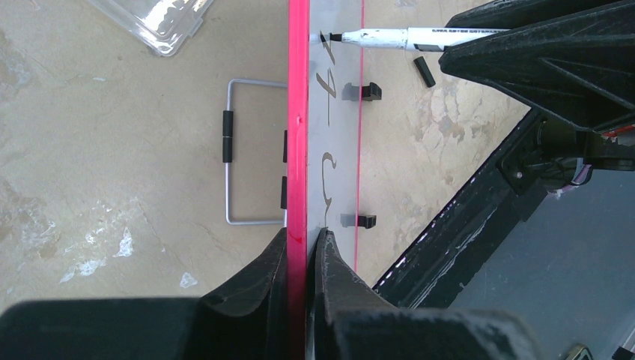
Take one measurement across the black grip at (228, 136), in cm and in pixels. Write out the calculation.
Physical size ≈ 5.3 cm
Opposite edges: (228, 110), (228, 162)
Apparent size = 162 - 110 = 52 px
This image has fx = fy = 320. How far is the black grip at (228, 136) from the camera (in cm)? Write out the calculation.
Depth = focal length * physical size / apparent size = 320 * 5.3 / 52 = 32.6 cm
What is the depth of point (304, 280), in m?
0.103
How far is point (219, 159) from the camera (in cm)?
33.6
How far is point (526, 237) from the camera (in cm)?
50.4
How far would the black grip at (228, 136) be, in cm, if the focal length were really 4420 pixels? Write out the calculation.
Depth = focal length * physical size / apparent size = 4420 * 5.3 / 52 = 450.5 cm
